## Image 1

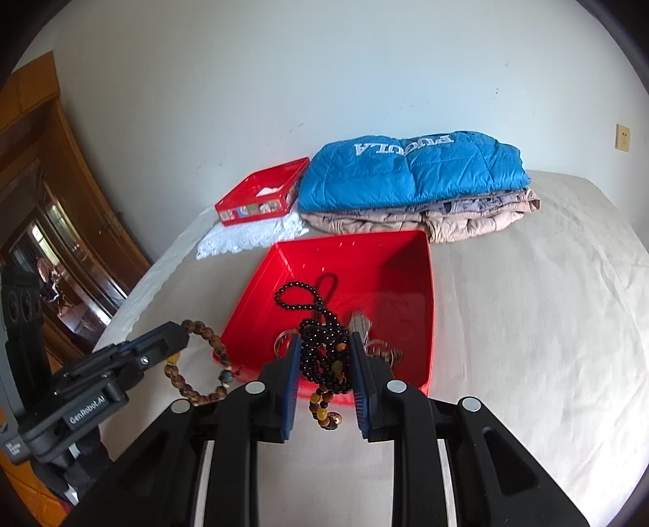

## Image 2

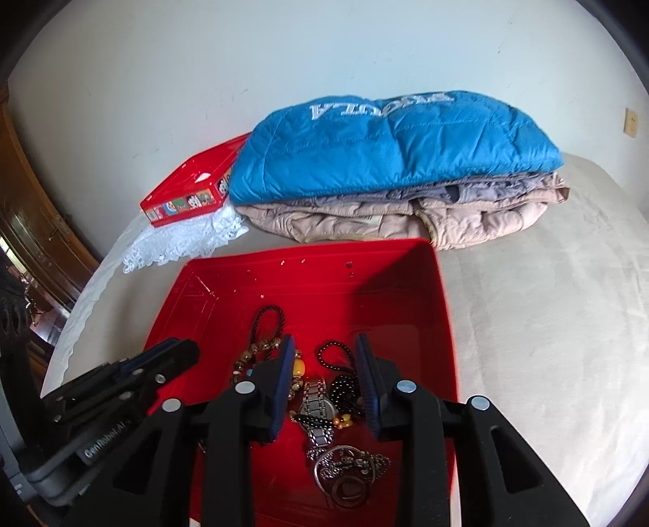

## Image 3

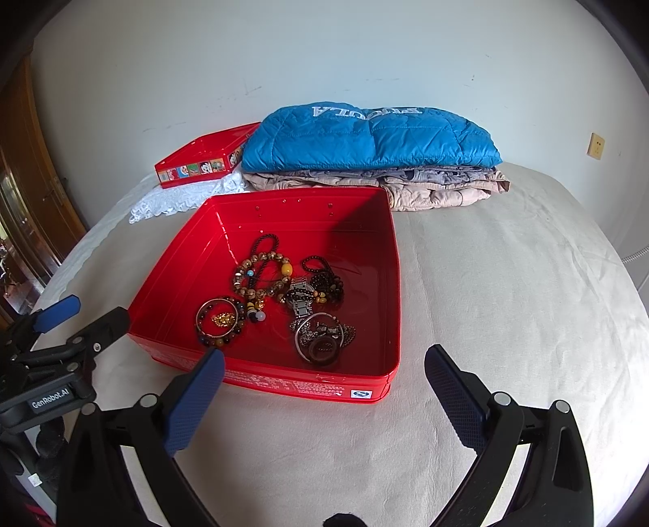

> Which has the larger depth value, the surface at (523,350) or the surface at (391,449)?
surface at (523,350)
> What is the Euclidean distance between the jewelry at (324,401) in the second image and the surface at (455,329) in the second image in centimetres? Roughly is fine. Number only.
13
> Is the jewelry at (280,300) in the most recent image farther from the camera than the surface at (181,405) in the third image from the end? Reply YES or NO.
YES.
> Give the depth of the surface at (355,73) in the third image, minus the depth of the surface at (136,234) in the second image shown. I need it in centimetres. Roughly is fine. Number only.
-8
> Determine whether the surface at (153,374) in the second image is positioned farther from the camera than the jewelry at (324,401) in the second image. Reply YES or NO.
NO.
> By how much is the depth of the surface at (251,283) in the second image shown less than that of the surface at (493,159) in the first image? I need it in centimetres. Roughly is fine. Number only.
8
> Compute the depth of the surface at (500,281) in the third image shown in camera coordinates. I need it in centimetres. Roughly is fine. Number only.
25
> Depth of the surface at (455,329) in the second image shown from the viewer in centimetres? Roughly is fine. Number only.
20
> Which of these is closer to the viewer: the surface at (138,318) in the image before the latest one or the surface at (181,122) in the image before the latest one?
surface at (138,318) in the image before the latest one
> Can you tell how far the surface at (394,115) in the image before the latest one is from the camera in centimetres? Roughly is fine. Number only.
26
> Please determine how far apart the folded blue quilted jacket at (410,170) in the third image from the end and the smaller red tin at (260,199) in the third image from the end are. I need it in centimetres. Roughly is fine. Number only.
36
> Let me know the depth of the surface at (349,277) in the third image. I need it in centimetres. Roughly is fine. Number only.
28
